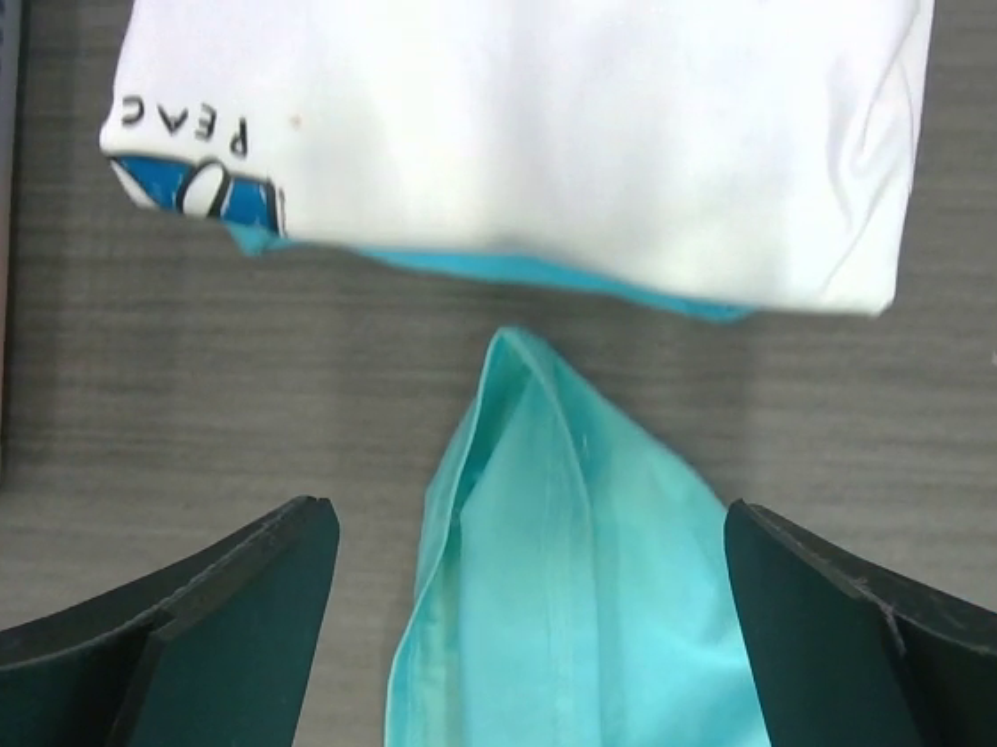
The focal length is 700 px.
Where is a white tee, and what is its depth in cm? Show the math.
Pixel: (695, 150)
Edge pixels: (111, 156), (914, 156)
Size in pixels = 914 - 111 = 803 px
Actual size ≈ 24.3 cm
Depth = focal length * actual size / size in pixels = 700 * 24.3 / 803 = 21.2 cm
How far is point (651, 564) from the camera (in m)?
0.250
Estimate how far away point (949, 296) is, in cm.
23.9
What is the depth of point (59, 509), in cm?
26.8
